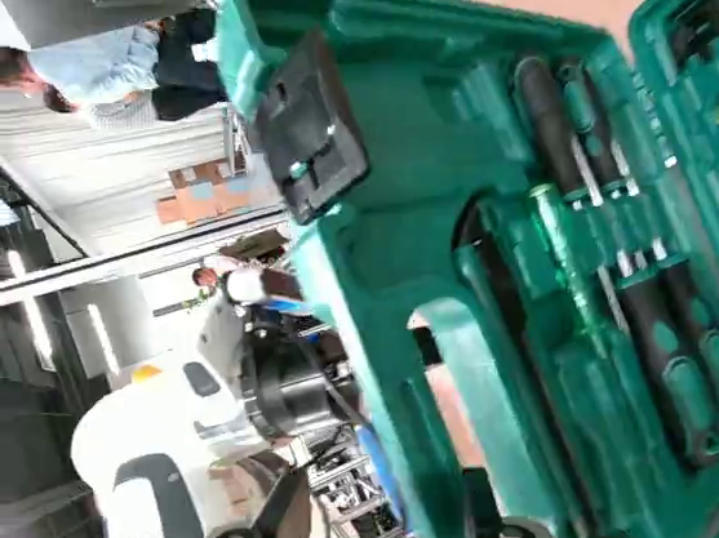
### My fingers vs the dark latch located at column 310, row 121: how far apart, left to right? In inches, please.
left: 0.8 in

